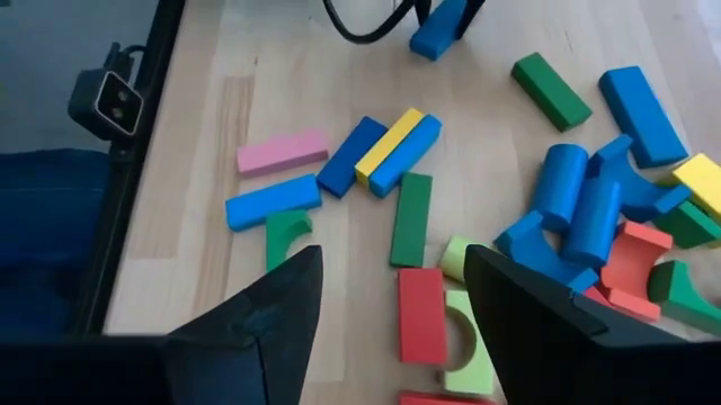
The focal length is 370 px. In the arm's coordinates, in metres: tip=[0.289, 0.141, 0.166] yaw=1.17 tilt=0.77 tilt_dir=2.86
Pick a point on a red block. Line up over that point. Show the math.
Red block: pixel (421, 305)
Where the gripper would land: (401, 317)
Error right in the image ≈ 0.014 m
Error up in the image ≈ 0.007 m
Image right, in the arm's axes = (cos(yaw), sin(yaw)) = (cos(1.17), sin(1.17)) = (0.390, 0.921)
Image up, in the arm's axes = (-sin(yaw), cos(yaw)) = (-0.921, 0.390)
Move = error right × image right + error up × image up = 0.014 × (0.390, 0.921) + 0.007 × (-0.921, 0.390) = (-0.001, 0.016) m
New position = tip + move = (0.289, 0.141) + (-0.001, 0.016) = (0.288, 0.157) m
Distance to move = √((-0.001)² + 0.016²) = 0.016 m
Lined up before moving (within 0.02 m)? 0.016 < 0.02, so yes
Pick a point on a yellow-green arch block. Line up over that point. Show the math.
Yellow-green arch block: pixel (469, 380)
Where the gripper would land: (401, 317)
Error right in the image ≈ 0.040 m
Error up in the image ≈ -0.037 m
Image right, in the arm's axes = (cos(yaw), sin(yaw)) = (cos(1.17), sin(1.17)) = (0.390, 0.921)
Image up, in the arm's axes = (-sin(yaw), cos(yaw)) = (-0.921, 0.390)
Move = error right × image right + error up × image up = 0.040 × (0.390, 0.921) + (-0.037) × (-0.921, 0.390) = (0.050, 0.022) m
New position = tip + move = (0.289, 0.141) + (0.050, 0.022) = (0.339, 0.163) m
Distance to move = √(0.050² + 0.022²) = 0.055 m
Lined up before moving (within 0.02 m)? 0.055 ≥ 0.02, so no
